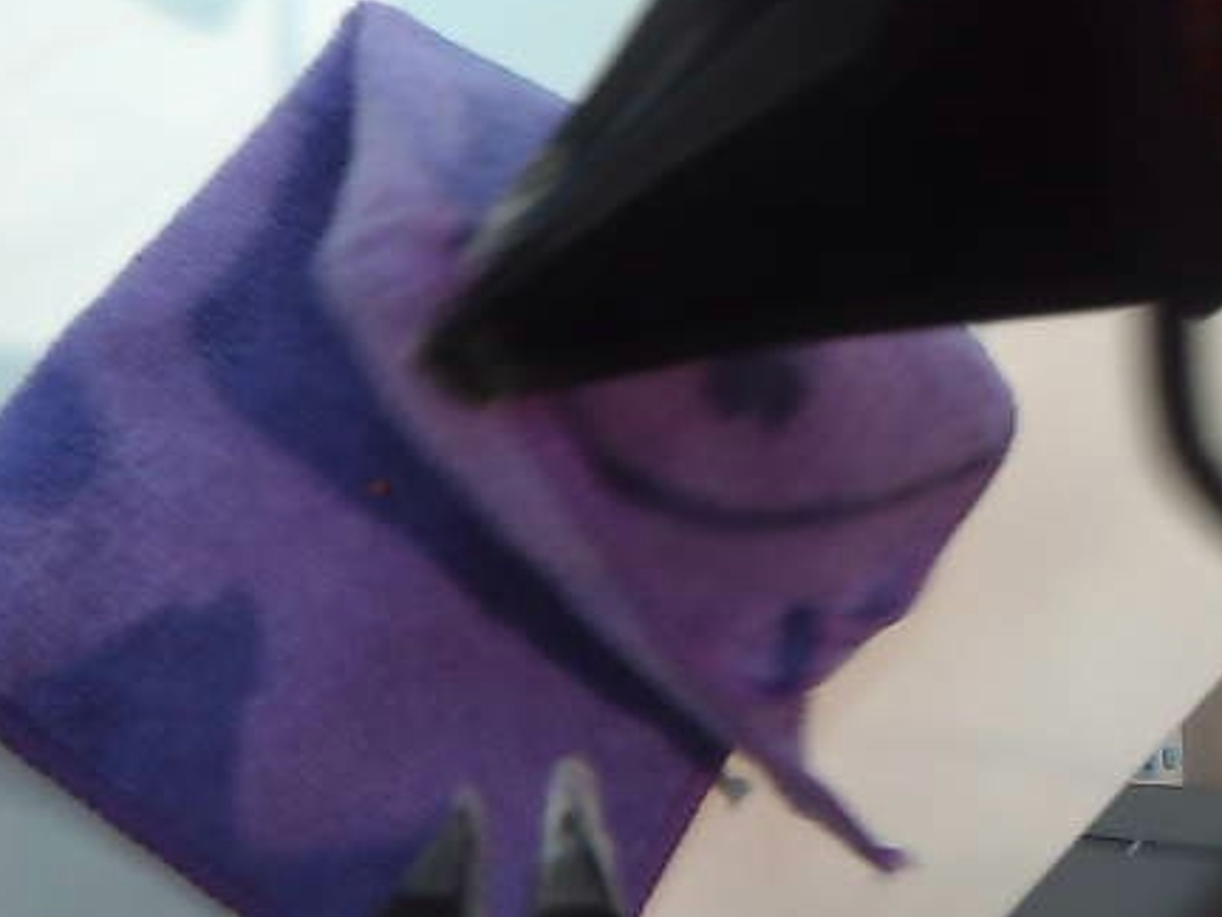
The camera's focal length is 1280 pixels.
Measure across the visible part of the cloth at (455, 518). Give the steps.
Physical size ~ 17.4 cm
Edge pixels: (117, 278), (804, 767)
Size in the image = sqrt((804 - 117)**2 + (767 - 278)**2) = 843 px
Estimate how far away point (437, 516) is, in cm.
25.1
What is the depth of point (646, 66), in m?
0.147
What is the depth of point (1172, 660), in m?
0.319
